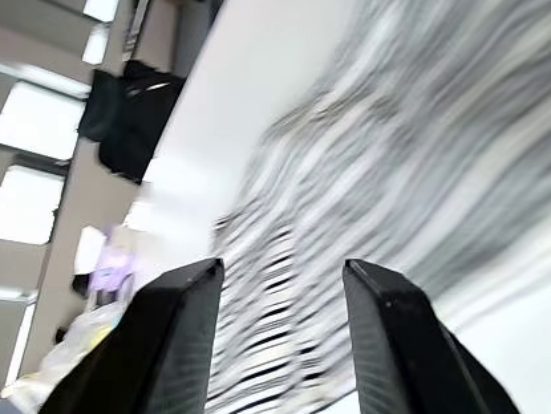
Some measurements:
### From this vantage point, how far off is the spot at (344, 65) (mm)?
308 millimetres

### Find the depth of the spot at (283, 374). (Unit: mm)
242 millimetres

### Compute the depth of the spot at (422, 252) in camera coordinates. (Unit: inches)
7.1 inches

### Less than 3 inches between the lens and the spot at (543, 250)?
nope

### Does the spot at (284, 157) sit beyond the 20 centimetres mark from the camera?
yep

